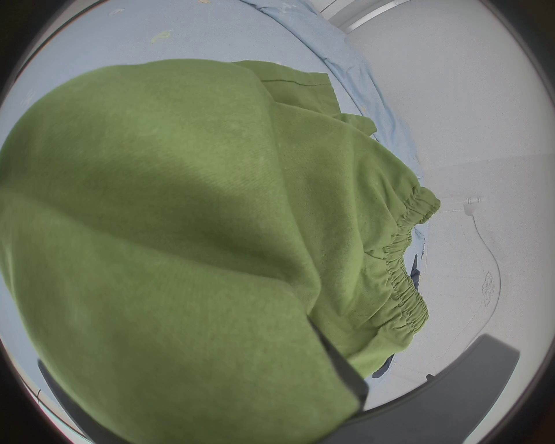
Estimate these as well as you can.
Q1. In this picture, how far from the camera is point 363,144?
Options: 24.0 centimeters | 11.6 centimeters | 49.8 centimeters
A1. 11.6 centimeters

